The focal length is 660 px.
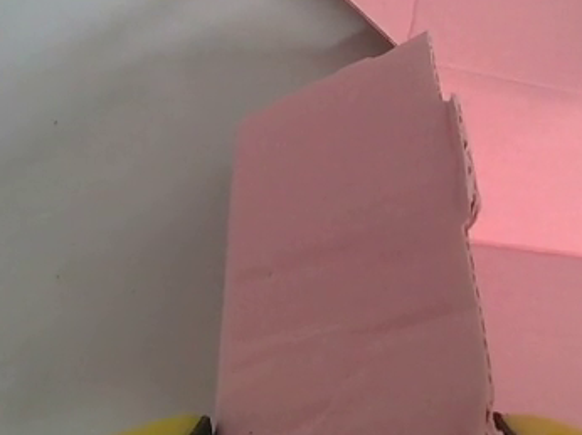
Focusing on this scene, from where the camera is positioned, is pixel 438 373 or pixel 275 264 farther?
pixel 275 264

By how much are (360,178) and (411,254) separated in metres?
0.017

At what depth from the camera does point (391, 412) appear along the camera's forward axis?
0.260ft

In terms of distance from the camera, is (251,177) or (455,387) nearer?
(455,387)

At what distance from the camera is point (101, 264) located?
14.0cm

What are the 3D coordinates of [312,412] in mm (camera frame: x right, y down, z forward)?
(3, 25, 85)

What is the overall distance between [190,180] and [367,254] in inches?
2.50

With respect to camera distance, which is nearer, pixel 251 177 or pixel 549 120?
pixel 251 177

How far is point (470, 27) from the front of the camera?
0.147m

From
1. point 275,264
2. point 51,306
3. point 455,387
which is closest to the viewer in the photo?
point 455,387

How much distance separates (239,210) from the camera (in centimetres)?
11.0

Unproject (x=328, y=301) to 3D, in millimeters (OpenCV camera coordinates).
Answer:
(5, 12, 92)

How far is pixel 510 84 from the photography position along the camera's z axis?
15.2 cm

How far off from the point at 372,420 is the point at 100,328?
0.252 ft

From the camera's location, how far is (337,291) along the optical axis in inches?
3.61

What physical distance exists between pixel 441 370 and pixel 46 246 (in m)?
0.091

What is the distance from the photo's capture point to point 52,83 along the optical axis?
0.141 metres

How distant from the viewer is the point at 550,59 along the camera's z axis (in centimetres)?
15.2

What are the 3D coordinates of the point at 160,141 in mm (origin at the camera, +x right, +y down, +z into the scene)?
(-28, -16, 145)

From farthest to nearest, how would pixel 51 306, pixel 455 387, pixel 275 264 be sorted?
pixel 51 306
pixel 275 264
pixel 455 387

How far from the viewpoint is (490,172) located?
15.6cm

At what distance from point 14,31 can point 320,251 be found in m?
0.087

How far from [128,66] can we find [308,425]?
9.2cm
